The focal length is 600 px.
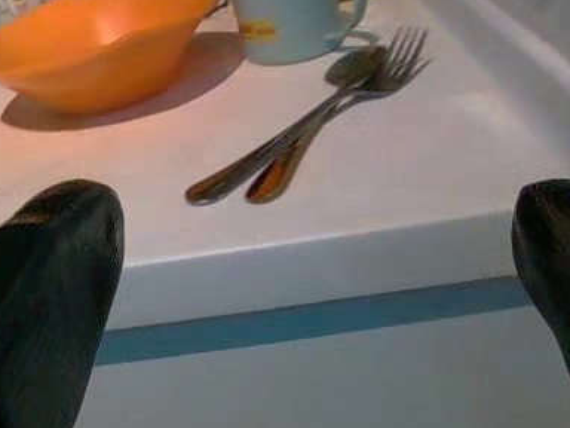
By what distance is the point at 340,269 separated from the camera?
25.9 centimetres

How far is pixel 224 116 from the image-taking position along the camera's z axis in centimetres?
37.0

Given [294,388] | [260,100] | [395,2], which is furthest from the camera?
[395,2]

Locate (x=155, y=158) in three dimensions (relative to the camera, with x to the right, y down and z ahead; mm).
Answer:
(-75, -32, 341)

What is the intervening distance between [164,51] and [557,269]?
325mm

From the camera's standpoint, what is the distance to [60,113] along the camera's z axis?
42.7 cm

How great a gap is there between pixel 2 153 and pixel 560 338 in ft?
1.24

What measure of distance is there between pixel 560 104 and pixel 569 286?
0.661ft

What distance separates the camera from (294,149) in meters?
0.31

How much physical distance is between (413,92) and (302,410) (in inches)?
7.27

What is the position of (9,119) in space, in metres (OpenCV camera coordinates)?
(-0.204, -0.070, 0.435)

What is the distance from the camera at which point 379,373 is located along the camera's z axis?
1.006 feet

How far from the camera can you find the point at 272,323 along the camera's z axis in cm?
28.7

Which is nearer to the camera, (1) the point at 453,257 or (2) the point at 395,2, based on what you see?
(1) the point at 453,257

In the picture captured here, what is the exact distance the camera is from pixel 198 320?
283mm

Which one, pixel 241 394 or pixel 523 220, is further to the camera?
pixel 241 394

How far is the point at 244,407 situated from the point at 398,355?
0.278ft

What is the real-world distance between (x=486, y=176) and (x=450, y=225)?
3.4cm

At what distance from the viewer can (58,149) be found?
1.237ft

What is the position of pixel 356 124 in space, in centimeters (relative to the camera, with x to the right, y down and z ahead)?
(3.9, -5.0, 32.8)

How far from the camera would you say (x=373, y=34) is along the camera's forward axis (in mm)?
441

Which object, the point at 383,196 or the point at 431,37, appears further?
the point at 431,37

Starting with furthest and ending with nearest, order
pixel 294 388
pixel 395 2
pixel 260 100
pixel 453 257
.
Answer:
pixel 395 2
pixel 260 100
pixel 294 388
pixel 453 257
